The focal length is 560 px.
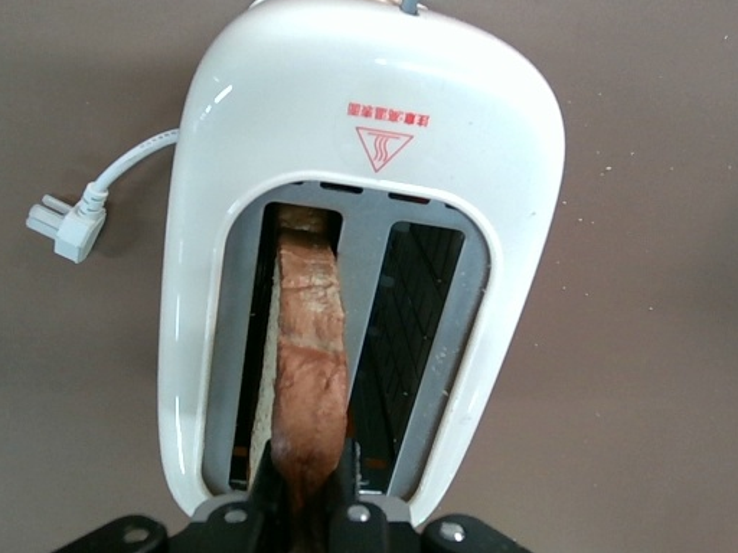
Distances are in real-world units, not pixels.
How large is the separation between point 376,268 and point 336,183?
0.035m

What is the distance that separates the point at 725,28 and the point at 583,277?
168mm

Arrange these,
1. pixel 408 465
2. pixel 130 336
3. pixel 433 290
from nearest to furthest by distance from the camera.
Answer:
1. pixel 433 290
2. pixel 408 465
3. pixel 130 336

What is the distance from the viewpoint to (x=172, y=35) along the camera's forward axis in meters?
0.289

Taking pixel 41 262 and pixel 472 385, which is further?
pixel 41 262

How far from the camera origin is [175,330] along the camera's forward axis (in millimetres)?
190

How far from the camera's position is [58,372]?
380mm

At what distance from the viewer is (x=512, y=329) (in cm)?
20.8

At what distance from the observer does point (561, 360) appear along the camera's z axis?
422 mm

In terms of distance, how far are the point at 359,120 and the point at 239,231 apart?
0.052m

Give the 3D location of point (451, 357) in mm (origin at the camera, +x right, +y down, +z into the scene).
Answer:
(30, 30, 208)

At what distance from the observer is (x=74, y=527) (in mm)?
453

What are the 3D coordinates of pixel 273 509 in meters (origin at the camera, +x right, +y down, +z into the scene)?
(-0.022, 0.053, 0.128)

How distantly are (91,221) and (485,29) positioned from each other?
0.245 metres

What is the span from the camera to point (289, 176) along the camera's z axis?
0.166 m

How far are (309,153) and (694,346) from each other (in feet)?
1.255

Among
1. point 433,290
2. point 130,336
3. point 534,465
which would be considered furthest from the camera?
point 534,465

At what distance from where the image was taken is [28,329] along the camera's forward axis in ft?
1.188

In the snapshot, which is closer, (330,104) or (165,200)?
(330,104)

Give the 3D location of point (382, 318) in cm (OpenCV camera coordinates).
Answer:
(0.5, 1.6, 21.8)

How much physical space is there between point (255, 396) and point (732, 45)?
330 millimetres

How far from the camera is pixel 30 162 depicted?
312 millimetres
